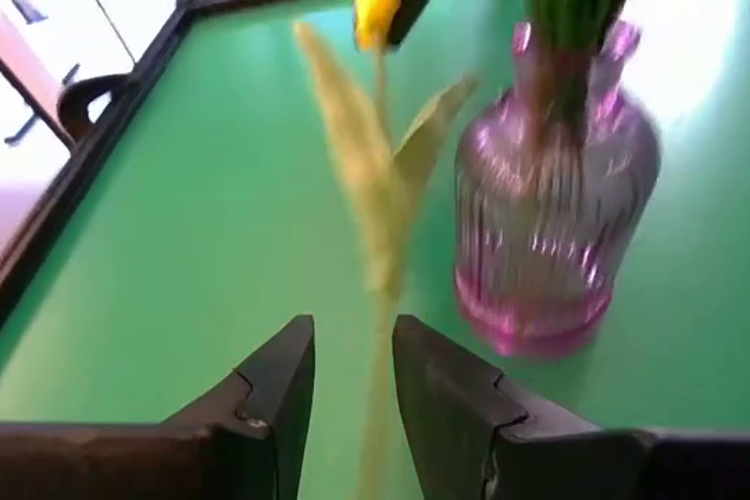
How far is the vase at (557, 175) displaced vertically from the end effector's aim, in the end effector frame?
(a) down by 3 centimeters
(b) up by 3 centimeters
(b)
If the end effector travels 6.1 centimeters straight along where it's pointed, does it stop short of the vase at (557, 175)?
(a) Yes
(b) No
(b)
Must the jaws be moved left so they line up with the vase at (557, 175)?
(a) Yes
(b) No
(b)
